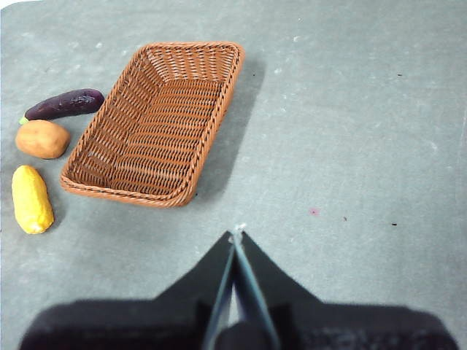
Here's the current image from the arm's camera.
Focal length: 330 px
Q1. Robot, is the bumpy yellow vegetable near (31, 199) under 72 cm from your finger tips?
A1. Yes.

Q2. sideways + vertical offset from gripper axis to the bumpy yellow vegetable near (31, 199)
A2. Left: 28.6 cm, then down: 12.6 cm.

